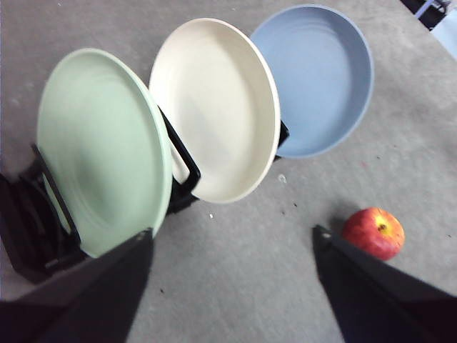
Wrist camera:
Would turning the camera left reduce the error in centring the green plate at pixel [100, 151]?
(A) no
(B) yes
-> (B)
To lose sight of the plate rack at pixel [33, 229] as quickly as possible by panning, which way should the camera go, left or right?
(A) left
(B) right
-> (B)
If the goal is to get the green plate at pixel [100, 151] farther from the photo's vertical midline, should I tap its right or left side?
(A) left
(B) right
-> (B)
